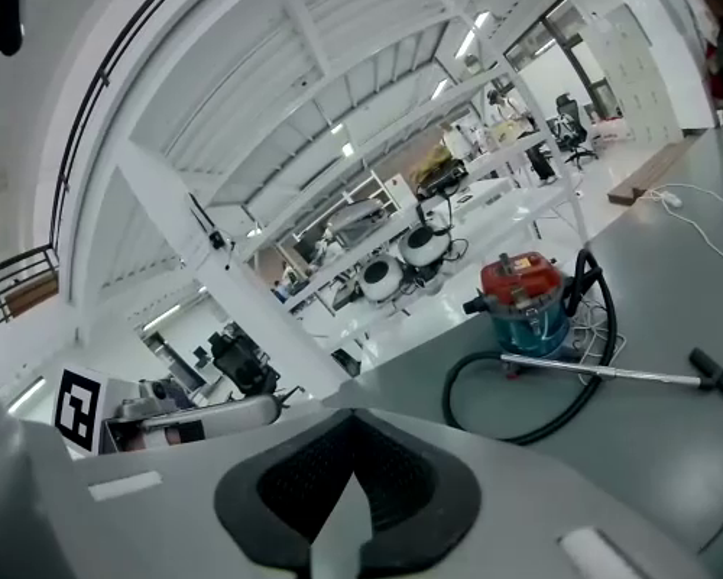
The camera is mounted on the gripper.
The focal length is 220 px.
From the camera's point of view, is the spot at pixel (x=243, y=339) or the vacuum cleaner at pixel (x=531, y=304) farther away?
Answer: the spot at pixel (x=243, y=339)
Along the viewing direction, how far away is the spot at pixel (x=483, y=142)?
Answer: roughly 1.30m
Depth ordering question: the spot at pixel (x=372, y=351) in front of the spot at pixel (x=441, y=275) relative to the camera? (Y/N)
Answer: N
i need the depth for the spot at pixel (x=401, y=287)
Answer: roughly 1.35m
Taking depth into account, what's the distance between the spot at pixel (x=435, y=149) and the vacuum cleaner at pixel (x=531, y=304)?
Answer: roughly 0.92m
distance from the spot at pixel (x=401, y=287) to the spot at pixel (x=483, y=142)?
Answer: roughly 1.22m
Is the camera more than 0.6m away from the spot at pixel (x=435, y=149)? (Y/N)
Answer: Y
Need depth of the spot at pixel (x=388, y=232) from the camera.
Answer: roughly 1.18m
